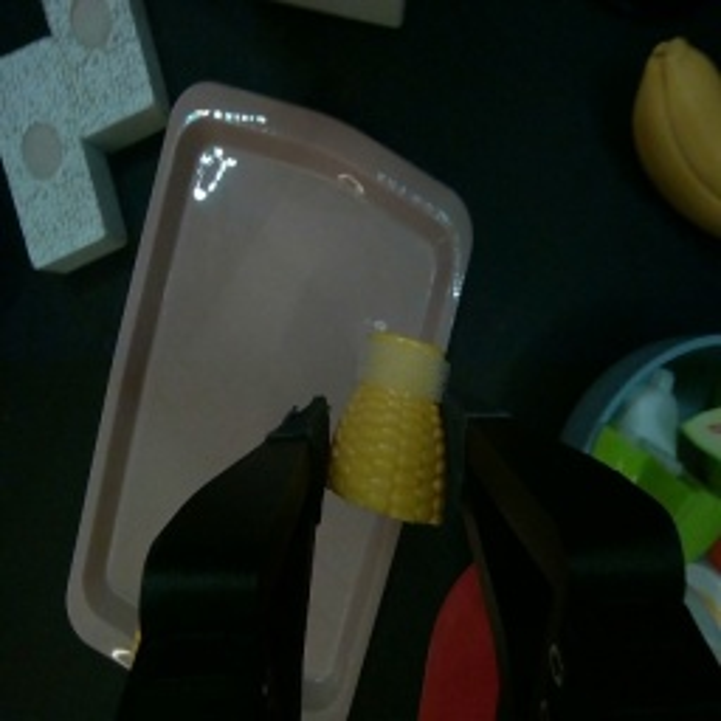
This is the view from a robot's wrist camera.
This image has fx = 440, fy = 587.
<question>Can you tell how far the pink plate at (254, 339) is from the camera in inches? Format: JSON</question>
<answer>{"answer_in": 8.5}</answer>
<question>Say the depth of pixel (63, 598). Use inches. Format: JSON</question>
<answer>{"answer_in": 8.9}</answer>
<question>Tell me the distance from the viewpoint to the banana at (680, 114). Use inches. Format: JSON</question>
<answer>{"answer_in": 6.9}</answer>
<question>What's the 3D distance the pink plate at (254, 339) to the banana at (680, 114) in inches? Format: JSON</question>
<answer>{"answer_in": 7.7}</answer>
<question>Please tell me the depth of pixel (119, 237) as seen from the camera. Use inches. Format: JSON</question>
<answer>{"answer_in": 8.2}</answer>
